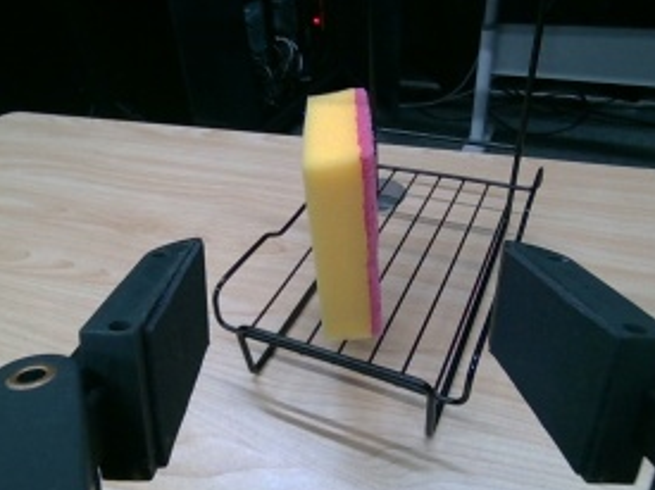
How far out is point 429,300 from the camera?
1.112ft

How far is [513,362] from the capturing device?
3.74 inches

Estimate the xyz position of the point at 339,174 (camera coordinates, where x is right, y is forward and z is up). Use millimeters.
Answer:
(5, 213, 29)

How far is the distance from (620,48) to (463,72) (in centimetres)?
57.2

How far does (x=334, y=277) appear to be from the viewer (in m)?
0.248

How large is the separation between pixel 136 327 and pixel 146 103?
1808 mm

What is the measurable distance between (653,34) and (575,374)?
1.594 meters

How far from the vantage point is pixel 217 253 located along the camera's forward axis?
40.2 cm

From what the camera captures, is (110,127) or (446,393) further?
(110,127)

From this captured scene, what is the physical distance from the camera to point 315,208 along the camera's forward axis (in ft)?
0.737

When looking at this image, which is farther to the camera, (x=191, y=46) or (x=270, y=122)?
(x=270, y=122)

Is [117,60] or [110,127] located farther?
[117,60]

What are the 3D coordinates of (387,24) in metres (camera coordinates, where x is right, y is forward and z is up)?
(0.192, 1.710, 0.717)

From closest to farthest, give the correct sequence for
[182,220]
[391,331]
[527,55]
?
[391,331], [182,220], [527,55]

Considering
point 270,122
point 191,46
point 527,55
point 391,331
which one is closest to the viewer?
point 391,331

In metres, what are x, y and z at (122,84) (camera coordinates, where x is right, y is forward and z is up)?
(-0.648, 1.624, 0.508)

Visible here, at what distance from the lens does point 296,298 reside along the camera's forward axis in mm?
354

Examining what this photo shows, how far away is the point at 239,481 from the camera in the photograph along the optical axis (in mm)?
255

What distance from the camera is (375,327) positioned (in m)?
0.269

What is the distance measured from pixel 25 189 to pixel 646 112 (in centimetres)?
188.3

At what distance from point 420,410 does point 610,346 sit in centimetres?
21.9

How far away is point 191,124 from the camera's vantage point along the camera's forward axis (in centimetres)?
182.4

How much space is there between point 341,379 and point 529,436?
10.2cm
